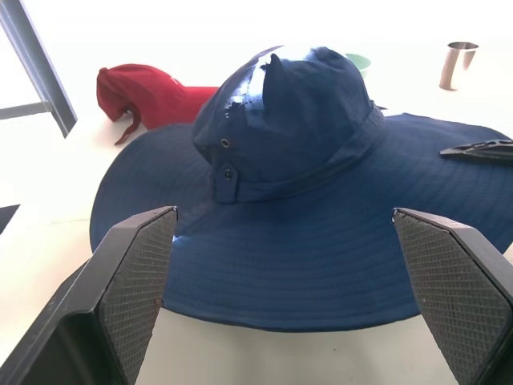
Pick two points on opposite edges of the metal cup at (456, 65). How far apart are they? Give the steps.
Physical size: about 3.9 cm
Endpoints: (444, 63), (467, 68)
Size in pixels = sqrt((467 - 444)^2 + (68 - 63)^2) = 24 px
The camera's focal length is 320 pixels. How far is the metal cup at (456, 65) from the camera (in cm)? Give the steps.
Distance from the camera = focal length * physical size / size in pixels = 320 * 3.9 / 24 = 52.0 cm
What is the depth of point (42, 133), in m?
0.858
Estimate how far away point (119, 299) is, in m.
0.064
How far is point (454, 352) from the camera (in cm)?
7.3
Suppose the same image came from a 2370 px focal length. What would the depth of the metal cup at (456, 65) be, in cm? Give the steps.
Distance from the camera = focal length * physical size / size in pixels = 2370 * 3.9 / 24 = 385.1 cm
